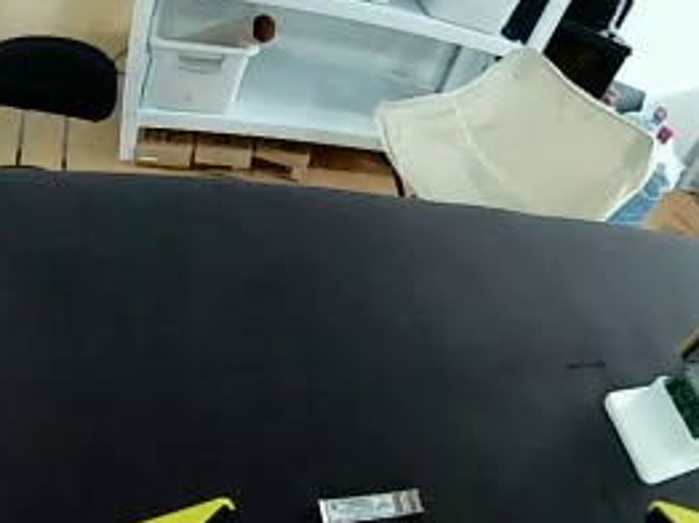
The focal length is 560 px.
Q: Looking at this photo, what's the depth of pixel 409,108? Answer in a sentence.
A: Pixel 409,108 sits about 131 cm away.
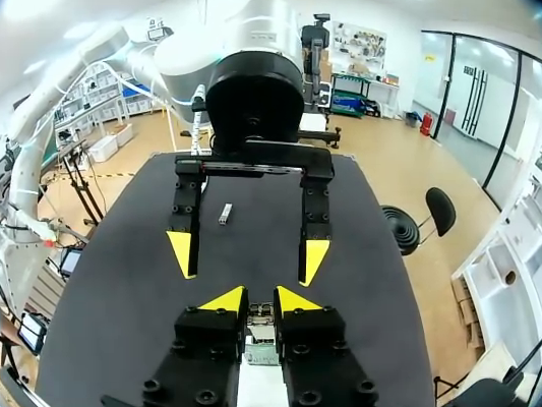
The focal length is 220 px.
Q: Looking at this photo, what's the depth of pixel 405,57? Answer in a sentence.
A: Pixel 405,57 sits about 283 cm away.
